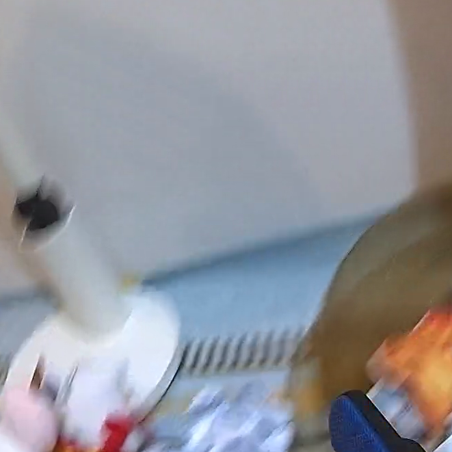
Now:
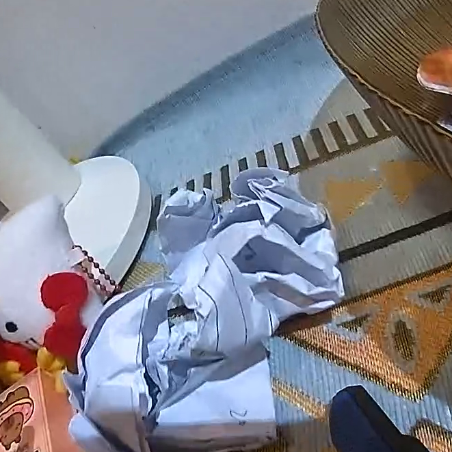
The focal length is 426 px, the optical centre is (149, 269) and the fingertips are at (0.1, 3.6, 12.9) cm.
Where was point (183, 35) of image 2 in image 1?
[239, 215]
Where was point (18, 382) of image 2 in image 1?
out of view
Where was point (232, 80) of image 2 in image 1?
[269, 257]
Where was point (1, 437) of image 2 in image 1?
out of view
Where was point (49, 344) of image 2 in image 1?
out of view
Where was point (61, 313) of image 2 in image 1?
[111, 438]
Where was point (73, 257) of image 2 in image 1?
[126, 405]
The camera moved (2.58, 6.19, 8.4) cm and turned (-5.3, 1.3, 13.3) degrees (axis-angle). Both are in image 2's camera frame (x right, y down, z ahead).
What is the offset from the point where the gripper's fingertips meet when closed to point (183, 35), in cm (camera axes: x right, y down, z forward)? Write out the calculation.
In image 1: (239, 215)
Lens distortion: too large to triangulate
Depth by eye ≈ 24.2 cm
Right of the camera ≈ 2.2 cm
Down from the camera ≈ -15.0 cm
Offset = (right, down, depth) − fingertips = (2.2, -15.0, 24.2) − (0.1, 3.6, 12.9) = (2.1, -18.6, 11.3) cm
Between the fingers? no
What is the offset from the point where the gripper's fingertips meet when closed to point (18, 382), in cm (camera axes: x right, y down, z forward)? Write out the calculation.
In image 1: out of view, so can't triangulate
Depth by eye ≈ 16.9 cm
Right of the camera ≈ -5.6 cm
Down from the camera ≈ 4.8 cm
Offset = (right, down, depth) − fingertips = (-5.6, 4.8, 16.9) − (0.1, 3.6, 12.9) = (-5.7, 1.2, 4.0) cm
Between the fingers? no
